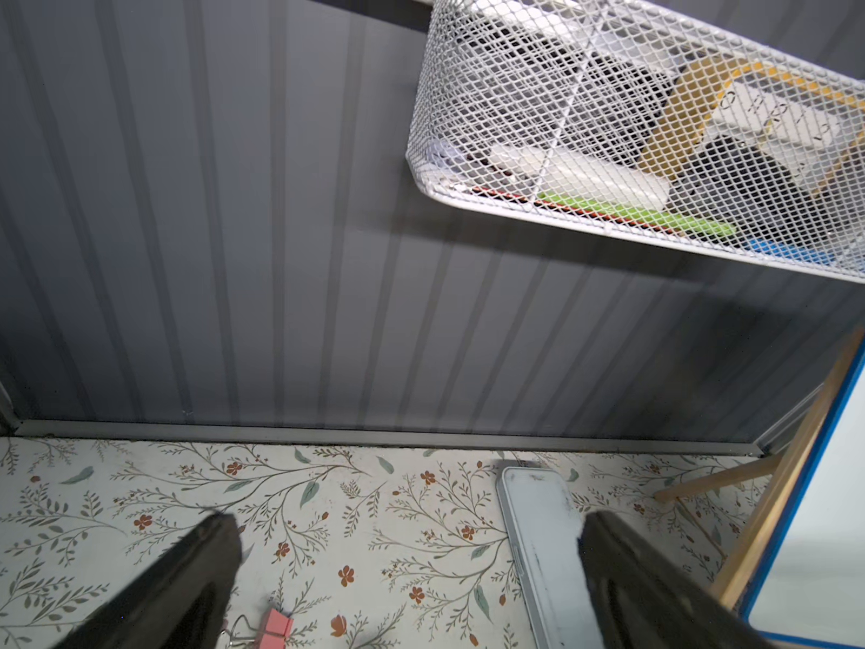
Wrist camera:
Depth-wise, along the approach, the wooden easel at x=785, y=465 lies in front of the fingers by 6.3 in.
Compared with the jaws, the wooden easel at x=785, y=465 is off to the right.
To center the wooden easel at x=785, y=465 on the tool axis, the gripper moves 12.6 in right and 5.9 in down.
